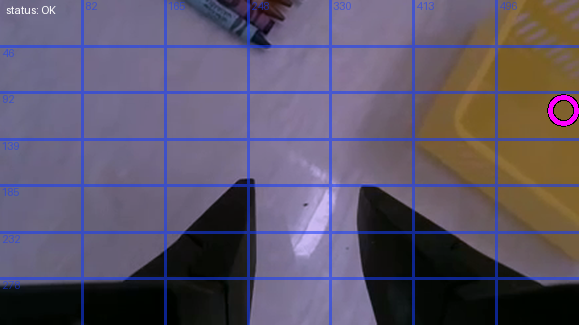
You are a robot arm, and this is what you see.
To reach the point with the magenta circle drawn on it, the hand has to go right.
